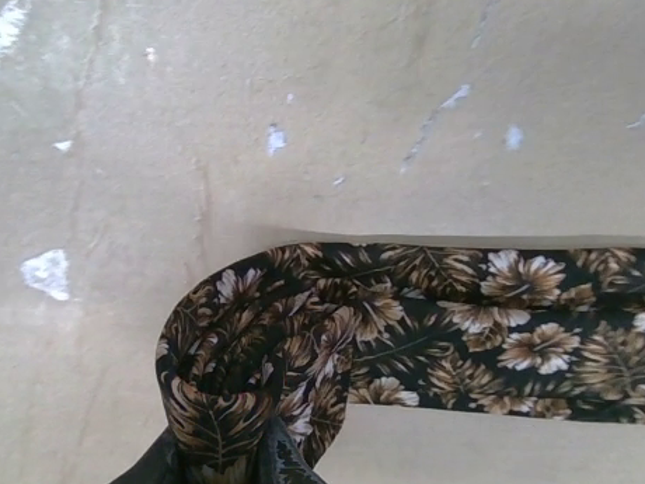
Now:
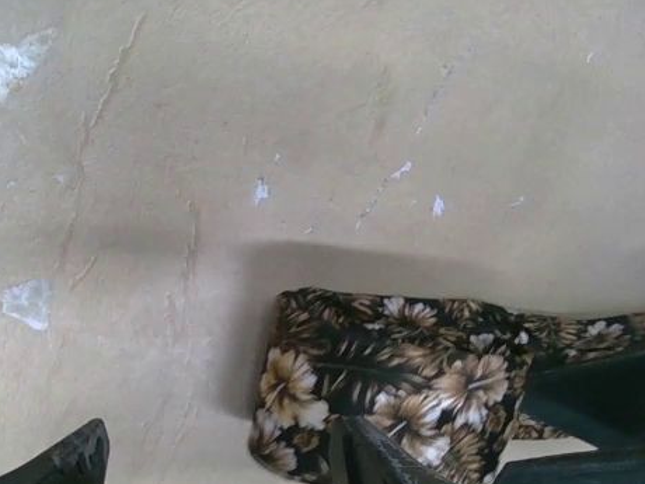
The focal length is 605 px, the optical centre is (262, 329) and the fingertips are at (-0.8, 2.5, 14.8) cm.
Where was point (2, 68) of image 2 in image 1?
out of view
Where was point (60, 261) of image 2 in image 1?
[72, 231]
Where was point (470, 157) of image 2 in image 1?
[556, 69]
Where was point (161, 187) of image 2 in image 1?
[162, 145]
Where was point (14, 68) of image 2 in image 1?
out of view
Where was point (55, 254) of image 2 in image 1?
[66, 224]
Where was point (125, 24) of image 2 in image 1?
out of view
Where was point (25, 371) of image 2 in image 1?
[55, 340]
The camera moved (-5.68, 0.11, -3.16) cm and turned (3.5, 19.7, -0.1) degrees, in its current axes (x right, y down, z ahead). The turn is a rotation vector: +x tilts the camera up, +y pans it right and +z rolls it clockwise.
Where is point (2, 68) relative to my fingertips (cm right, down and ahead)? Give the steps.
Match in image 1: out of view, so can't triangulate
Depth: about 16.9 cm
Right of the camera: about -7.4 cm
Down from the camera: about -7.4 cm
Offset = (right, down, depth) - fingertips = (-7.4, -7.4, 16.9) - (-0.8, 2.5, 14.8) = (-6.6, -9.9, 2.1) cm
Between the fingers? no
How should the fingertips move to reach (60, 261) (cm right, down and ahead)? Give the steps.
Match in image 1: (72, 231)
Lens distortion: small
Without the rotation = (72, 231) rotated by (-3.5, -19.7, 0.1) degrees = (-193, 253)
Disparity in x = -193 - 60 = -253 px
Pixels from centre = -193 - 262 = -455 px
Depth = (focal length * move right - pixels from centre * move ahead) / disparity = (605 * (-5.68) - (-455) * (-3.16)) / (-253) = (-3436.4 - 1437.8) / (-253) = -4874.2 / (-253) = 19.3 cm
Right of the camera = (x - centre x) * depth / focal length = (60 - 262) * 19.3 / 605 = -6.4 cm
Down from the camera = (y - centre y) * depth / focal length = (261 - 329) * 19.3 / 605 = -2.2 cm
Offset = (right, down, depth) - fingertips = (-6.4, -2.2, 19.3) - (-0.8, 2.5, 14.8) = (-5.6, -4.7, 4.5) cm
Between the fingers? no
